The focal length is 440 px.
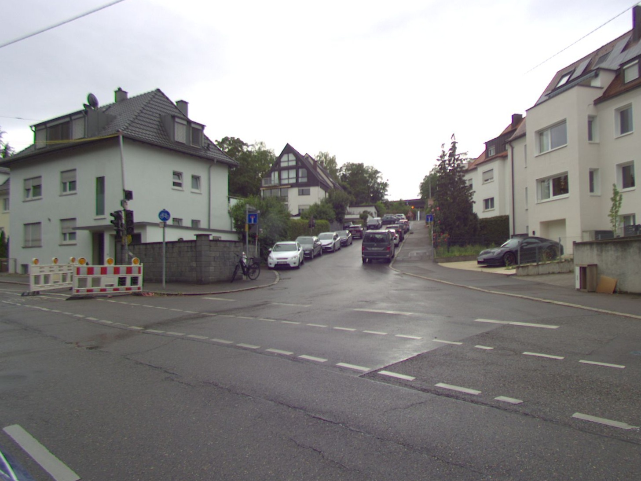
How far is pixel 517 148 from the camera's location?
31.5 meters

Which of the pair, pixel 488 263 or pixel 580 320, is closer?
pixel 580 320

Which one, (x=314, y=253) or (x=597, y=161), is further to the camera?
(x=314, y=253)

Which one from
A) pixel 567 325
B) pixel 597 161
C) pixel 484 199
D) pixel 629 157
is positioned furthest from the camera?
pixel 484 199

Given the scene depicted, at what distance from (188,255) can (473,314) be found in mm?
12521

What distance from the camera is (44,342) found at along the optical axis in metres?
7.91

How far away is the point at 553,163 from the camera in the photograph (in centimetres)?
2581

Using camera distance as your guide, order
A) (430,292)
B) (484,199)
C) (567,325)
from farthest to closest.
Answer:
(484,199) → (430,292) → (567,325)

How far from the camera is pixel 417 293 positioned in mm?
13486

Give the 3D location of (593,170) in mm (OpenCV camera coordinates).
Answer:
(15907, -3942, 24493)

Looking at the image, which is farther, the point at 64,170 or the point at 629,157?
the point at 64,170

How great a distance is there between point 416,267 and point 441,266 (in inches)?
55.8

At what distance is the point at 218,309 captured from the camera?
11711mm

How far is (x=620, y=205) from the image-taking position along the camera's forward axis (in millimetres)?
20553

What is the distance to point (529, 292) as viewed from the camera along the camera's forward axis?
12331 mm

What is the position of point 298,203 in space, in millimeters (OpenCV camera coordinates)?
(-3437, -5567, 69302)

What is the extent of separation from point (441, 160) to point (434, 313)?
975 inches

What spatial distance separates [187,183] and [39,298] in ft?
47.1

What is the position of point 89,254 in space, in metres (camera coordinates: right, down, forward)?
(-13.42, 0.77, 26.64)

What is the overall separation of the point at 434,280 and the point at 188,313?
10023 mm

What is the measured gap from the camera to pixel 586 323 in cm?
762

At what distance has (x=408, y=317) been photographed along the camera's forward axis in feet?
29.9

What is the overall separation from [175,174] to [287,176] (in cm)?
4218
